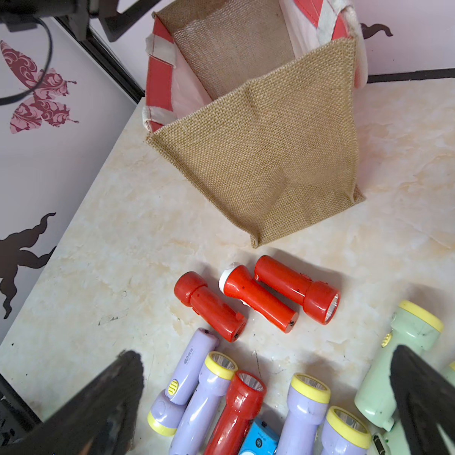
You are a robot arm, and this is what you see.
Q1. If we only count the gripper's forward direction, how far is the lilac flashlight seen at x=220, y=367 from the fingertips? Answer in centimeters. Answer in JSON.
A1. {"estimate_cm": 15.3}

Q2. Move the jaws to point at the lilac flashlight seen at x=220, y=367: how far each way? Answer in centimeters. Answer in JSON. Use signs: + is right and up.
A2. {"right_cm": -6.1, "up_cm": -22.1}

